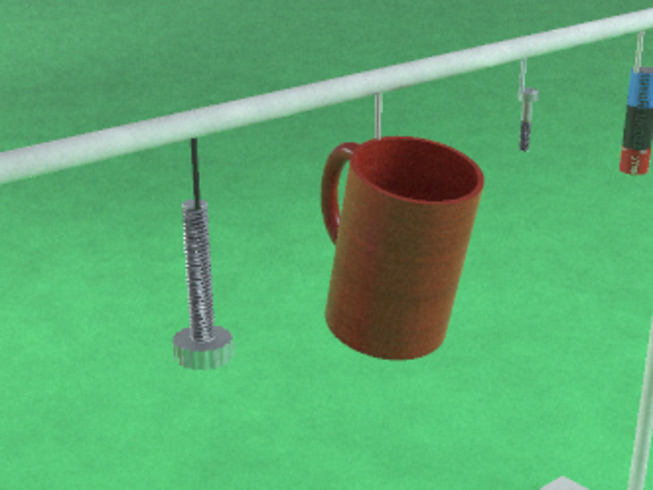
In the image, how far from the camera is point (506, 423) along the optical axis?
40.93 inches

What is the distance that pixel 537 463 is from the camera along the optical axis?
97.7 cm

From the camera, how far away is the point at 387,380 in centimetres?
111.8

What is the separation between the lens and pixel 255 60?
243.4 centimetres

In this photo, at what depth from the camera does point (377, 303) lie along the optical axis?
541 millimetres

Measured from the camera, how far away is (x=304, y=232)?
4.915 ft

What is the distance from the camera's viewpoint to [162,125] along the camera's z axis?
1.521 ft

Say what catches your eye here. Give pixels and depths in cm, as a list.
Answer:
- battery [640, 121]: 69.9 cm
- mug [397, 242]: 52.0 cm
